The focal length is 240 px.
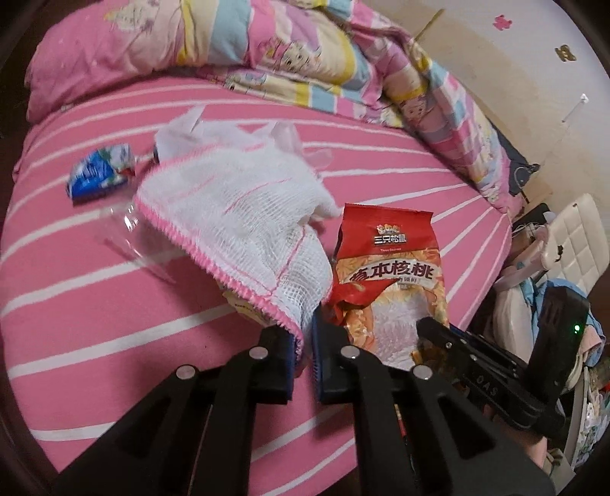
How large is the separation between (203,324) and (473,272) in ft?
1.669

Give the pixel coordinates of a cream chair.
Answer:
[575,244]

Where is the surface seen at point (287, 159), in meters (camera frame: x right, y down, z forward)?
(-0.016, -0.088, 0.219)

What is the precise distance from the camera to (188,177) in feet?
0.498

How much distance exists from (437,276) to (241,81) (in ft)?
1.523

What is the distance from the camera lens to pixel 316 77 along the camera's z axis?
1.369 ft

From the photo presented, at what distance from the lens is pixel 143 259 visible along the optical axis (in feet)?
0.593

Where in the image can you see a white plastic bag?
(243, 133)

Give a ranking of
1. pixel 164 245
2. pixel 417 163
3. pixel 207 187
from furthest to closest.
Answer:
1. pixel 417 163
2. pixel 164 245
3. pixel 207 187

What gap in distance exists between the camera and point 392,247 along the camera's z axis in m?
0.207

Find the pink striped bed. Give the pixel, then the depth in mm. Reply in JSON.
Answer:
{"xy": [114, 305], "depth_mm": 149}

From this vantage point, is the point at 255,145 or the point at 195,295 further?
the point at 255,145

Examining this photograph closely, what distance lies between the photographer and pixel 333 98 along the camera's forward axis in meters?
0.454

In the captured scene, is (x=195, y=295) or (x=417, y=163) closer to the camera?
(x=195, y=295)

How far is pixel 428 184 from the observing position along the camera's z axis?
508mm

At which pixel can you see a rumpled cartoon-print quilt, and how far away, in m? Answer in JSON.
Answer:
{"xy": [305, 57], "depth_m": 0.367}

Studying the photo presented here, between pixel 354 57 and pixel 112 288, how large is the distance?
0.633 metres

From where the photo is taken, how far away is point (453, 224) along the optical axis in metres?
0.465

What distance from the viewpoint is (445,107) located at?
1.605 ft

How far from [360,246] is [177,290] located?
0.543ft

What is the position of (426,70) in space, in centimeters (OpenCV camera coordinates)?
(32.3, -47.2, 41.8)
